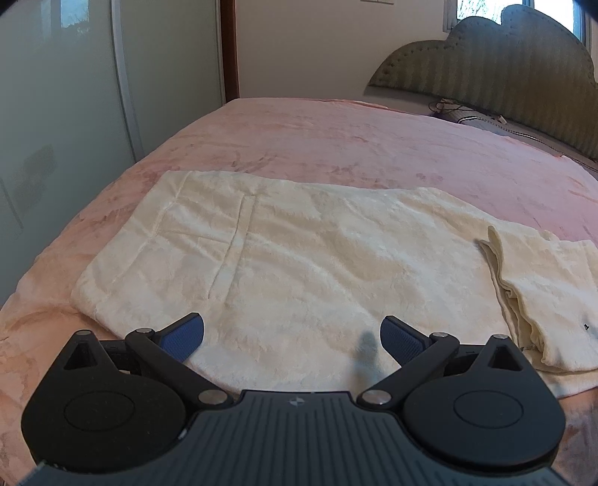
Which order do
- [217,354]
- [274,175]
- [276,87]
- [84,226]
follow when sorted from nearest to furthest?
[217,354] < [84,226] < [274,175] < [276,87]

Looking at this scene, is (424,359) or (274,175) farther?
(274,175)

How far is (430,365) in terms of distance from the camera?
7.3 cm

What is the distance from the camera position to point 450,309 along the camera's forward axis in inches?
7.35

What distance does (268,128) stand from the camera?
0.479 meters

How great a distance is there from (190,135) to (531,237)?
0.539 metres

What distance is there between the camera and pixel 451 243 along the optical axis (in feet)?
0.799

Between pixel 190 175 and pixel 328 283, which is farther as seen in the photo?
pixel 190 175

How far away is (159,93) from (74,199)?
0.542m

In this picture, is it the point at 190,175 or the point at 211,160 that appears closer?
the point at 190,175

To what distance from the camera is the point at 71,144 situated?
1.649 feet

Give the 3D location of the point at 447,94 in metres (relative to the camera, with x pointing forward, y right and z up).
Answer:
(1.143, 0.797, 0.830)

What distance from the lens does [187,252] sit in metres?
0.209

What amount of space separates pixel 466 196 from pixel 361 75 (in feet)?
4.049

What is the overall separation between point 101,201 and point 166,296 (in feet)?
0.722

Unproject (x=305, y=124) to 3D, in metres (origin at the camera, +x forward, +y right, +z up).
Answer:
(0.511, 0.018, 0.250)

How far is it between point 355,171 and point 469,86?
1.339 metres

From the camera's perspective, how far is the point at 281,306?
18.2 centimetres

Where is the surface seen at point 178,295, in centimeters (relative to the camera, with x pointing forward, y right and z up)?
(17.9, -8.1, -3.1)

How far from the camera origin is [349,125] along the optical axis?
52.3 centimetres

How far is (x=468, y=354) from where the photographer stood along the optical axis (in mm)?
80

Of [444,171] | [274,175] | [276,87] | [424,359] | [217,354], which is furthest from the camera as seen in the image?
[276,87]

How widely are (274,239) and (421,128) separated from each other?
52.8cm
